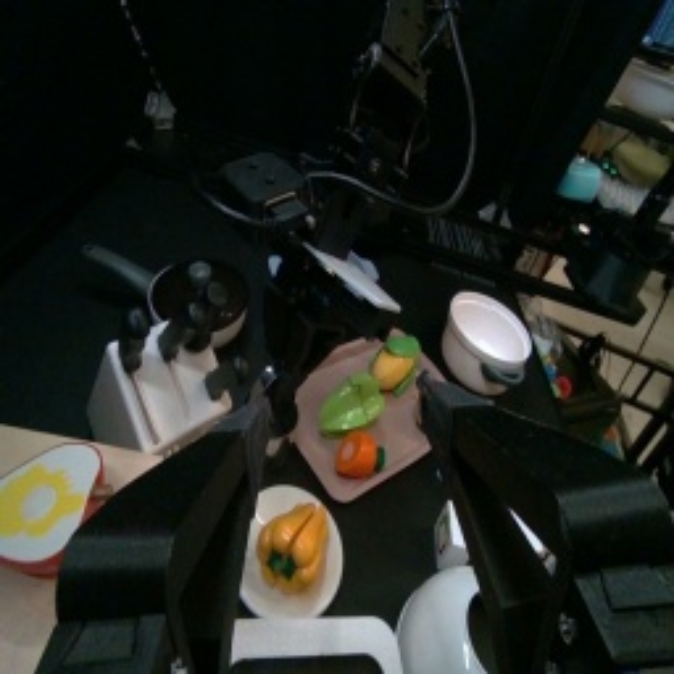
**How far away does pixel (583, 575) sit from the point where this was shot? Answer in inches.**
It's 2.8 inches away.

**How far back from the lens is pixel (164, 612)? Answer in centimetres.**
Around 6.9 centimetres.

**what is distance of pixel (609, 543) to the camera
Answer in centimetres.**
Its depth is about 7.1 centimetres.

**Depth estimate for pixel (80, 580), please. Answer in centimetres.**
Roughly 6.9 centimetres from the viewpoint.

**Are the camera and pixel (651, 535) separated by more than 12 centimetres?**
Nope.

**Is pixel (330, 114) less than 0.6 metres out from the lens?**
Nope.

